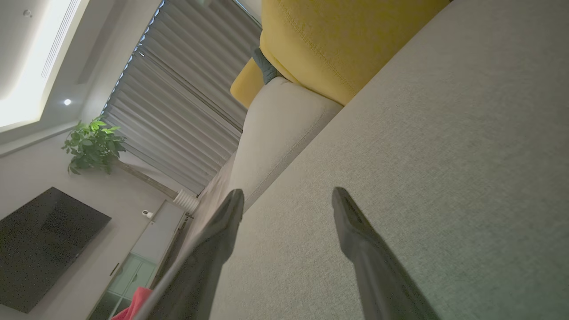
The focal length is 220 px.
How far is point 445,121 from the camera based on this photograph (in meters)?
0.21

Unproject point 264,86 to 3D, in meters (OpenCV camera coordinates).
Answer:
(-0.235, -1.069, 2.538)

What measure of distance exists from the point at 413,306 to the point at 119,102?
4.57 metres

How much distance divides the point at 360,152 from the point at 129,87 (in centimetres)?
429.0

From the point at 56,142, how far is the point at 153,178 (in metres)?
1.30

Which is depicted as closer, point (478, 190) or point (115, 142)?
point (478, 190)

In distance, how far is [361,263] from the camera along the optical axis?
0.245 feet

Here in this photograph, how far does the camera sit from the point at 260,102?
5.943 feet

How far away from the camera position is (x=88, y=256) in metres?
2.25

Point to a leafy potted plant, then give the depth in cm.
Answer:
(93,144), 285.1 cm

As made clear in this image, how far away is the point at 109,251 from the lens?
8.009ft

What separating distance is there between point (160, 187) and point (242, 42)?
2.59 m

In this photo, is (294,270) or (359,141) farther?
(359,141)

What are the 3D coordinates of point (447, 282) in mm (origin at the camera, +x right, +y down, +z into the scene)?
(105, 67, 137)

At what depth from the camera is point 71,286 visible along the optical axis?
197.5 centimetres

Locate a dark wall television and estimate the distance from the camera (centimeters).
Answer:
[42,246], 196.1 centimeters

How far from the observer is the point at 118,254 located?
2.48m

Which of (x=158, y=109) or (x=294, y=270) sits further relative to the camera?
(x=158, y=109)

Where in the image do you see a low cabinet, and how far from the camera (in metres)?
[147, 248], 2.427 metres

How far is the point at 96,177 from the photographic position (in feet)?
9.79
